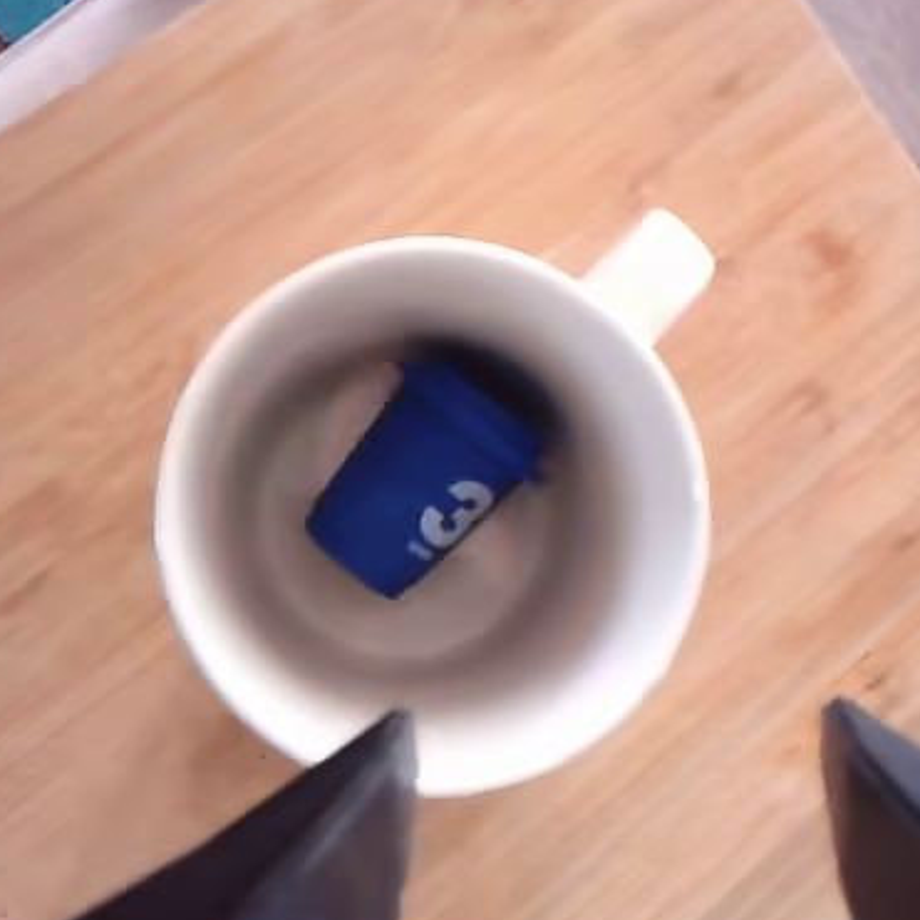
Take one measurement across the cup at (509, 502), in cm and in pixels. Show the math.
True span ≈ 8.2 cm
Edges: (158, 496), (708, 506)
Span in the image = √((708 − 158)² + (506 − 496)²) = 550 px
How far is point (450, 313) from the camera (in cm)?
19.9
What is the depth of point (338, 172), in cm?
25.0
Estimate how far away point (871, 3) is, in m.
1.16
